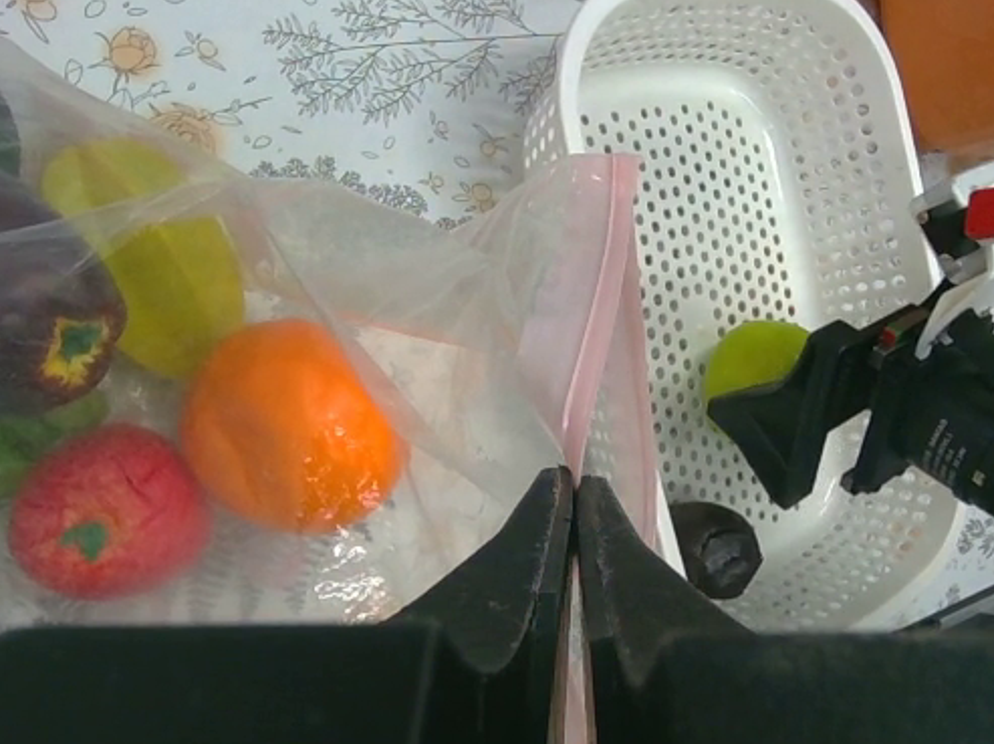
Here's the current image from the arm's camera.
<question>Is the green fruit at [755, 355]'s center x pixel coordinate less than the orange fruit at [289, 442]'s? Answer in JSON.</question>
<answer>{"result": "no"}</answer>
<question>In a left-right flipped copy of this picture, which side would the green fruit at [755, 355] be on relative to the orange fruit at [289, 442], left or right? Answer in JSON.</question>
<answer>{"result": "left"}</answer>
